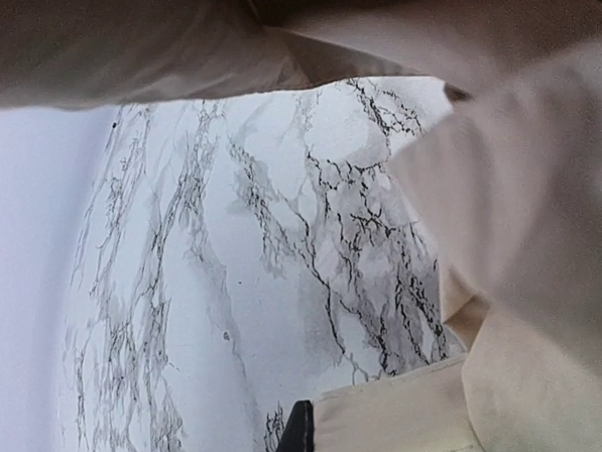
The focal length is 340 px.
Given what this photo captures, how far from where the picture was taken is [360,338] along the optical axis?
6.01 inches

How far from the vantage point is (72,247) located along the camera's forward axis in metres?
0.39

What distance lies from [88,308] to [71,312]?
2.18 inches

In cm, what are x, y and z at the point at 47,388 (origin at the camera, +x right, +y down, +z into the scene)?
(-31.9, 19.9, 31.1)

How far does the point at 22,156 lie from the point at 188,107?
0.26 meters

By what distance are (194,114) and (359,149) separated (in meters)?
0.20

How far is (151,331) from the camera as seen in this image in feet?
0.77

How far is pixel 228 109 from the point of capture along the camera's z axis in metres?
0.29

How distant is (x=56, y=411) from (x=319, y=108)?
0.43 m

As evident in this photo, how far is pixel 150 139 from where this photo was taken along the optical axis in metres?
0.36

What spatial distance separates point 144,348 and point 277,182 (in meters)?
0.16

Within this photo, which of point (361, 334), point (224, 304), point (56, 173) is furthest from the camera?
point (56, 173)

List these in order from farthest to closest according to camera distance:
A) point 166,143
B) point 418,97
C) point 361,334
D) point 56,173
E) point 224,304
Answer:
1. point 56,173
2. point 166,143
3. point 224,304
4. point 418,97
5. point 361,334

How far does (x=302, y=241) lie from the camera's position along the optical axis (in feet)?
0.63

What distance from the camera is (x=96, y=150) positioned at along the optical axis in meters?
0.46

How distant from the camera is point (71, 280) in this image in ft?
1.18

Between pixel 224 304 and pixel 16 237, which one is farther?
pixel 16 237

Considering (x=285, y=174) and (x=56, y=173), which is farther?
(x=56, y=173)

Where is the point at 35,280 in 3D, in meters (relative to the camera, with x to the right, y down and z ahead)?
(-0.341, 0.067, 0.342)

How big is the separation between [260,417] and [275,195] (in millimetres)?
133

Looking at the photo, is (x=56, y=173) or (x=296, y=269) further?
(x=56, y=173)

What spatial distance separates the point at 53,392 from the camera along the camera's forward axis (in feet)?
1.01

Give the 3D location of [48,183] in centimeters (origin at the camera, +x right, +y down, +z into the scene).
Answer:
(-35.2, -6.3, 38.5)
